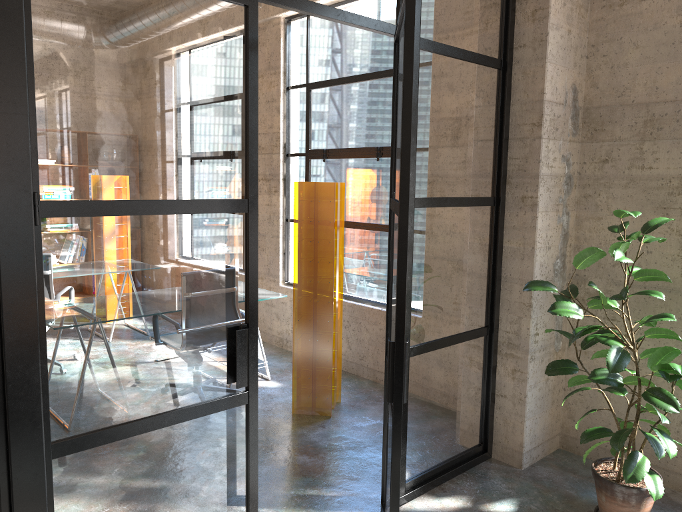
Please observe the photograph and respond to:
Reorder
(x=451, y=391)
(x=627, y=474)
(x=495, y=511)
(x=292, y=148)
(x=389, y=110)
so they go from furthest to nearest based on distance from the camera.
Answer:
(x=292, y=148) → (x=389, y=110) → (x=451, y=391) → (x=495, y=511) → (x=627, y=474)

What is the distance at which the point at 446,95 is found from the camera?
2.99 metres

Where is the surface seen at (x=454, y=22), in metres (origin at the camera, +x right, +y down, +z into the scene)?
(0.57, -1.17, 2.97)

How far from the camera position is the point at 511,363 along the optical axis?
136 inches

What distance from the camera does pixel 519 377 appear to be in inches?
134

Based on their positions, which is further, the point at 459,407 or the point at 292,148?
the point at 292,148

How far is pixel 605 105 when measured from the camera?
3.37m

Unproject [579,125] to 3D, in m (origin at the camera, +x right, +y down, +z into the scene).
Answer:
(1.40, -0.77, 3.47)

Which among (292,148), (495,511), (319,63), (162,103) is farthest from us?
(292,148)

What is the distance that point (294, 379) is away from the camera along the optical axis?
13.7 ft

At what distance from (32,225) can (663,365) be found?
2.63 meters

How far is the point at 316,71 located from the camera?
17.3 ft

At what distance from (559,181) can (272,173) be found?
3.09 metres

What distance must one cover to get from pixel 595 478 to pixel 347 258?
2.76 meters

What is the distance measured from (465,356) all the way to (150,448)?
187 centimetres

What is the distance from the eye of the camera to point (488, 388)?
3516 mm

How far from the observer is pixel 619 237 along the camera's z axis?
292cm

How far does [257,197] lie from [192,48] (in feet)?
1.88

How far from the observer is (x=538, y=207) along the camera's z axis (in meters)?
3.25

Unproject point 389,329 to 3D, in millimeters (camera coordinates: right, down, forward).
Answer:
(226, 336, 2722)

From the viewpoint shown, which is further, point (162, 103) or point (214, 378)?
point (214, 378)

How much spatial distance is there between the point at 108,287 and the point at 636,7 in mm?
3059

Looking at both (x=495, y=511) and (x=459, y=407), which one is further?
(x=459, y=407)
